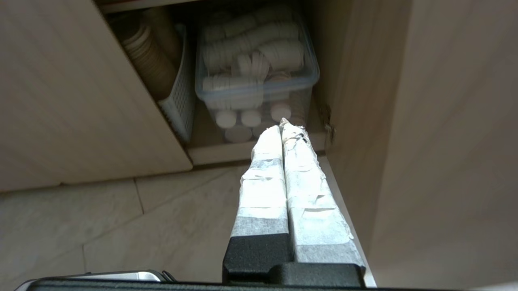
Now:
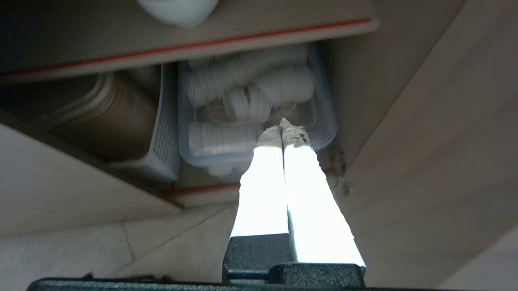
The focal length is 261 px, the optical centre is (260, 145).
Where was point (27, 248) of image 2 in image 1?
[48, 204]
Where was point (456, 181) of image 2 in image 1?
[383, 29]
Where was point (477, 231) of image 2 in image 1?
[398, 55]
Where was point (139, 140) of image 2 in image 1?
[161, 93]
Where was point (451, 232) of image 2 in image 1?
[389, 78]
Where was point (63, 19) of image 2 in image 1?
out of view
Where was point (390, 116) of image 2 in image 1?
[350, 27]
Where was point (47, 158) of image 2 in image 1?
[106, 51]
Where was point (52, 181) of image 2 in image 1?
[100, 88]
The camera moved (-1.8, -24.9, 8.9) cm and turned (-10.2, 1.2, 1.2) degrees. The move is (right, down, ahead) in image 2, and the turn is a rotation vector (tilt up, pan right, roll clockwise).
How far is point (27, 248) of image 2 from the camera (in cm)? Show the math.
Same point in image 1: (48, 204)
Lens distortion: small
Corrected for the turn = (48, 204) rotated by (10.2, -1.2, -1.2) degrees = (45, 162)
Parallax in y = 162 - 248 = -86 px
Pixels from centre = 162 - 145 = 17 px
Depth = (focal length · move down - pixels from centre · move ahead) / parallax = (261 · (-24.9) - 17 · 8.9) / (-86) = (-6498.9 - 151.3) / (-86) = -6650.2 / (-86) = 77.3 cm
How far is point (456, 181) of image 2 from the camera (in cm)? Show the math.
Same point in image 1: (383, 29)
Lens distortion: small
Corrected for the turn = (383, 29) rotated by (10.2, -1.2, -1.2) degrees = (386, -33)
Parallax in y = -33 - 181 = -214 px
Pixels from centre = -33 - 145 = -178 px
Depth = (focal length · move down - pixels from centre · move ahead) / parallax = (261 · (-24.9) - (-178) · 8.9) / (-214) = (-6498.9 - (-1584.2)) / (-214) = -4914.7 / (-214) = 23.0 cm
